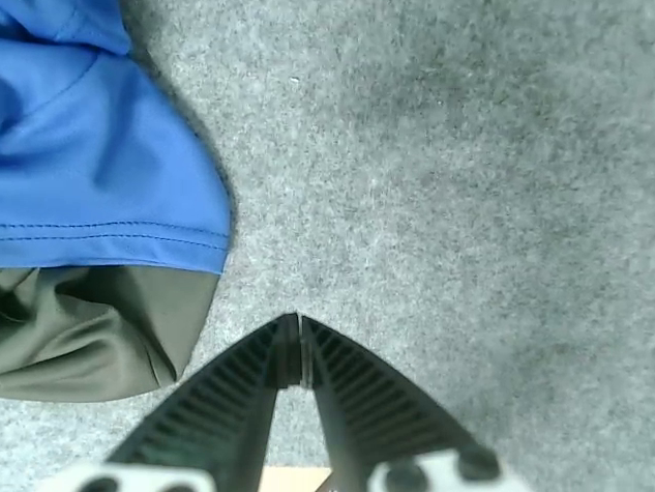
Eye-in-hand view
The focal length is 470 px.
From where the camera stands, is point column 551, row 51 or point column 16, row 470 closer? Reply in plain English.
I'd say point column 551, row 51.
What's the distance from my viewpoint to point column 363, row 301? Reply in plain English.
Looks like 22.5 centimetres.
how far between point column 458, row 399 and point column 279, row 356
Reply in plain English.
15.6 centimetres or so.
